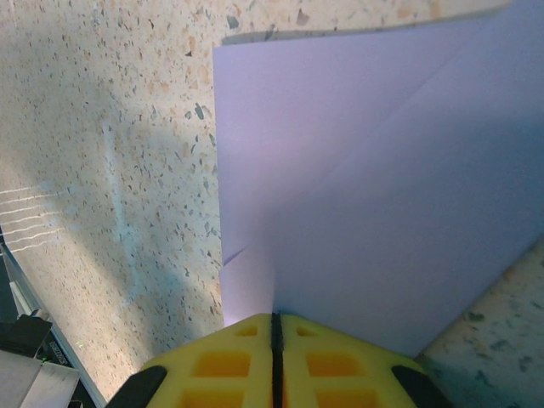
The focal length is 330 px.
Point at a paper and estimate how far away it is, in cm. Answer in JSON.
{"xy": [380, 159], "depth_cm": 6.3}
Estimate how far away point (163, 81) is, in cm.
10.5
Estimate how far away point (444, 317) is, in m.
0.061
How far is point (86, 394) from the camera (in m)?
0.334
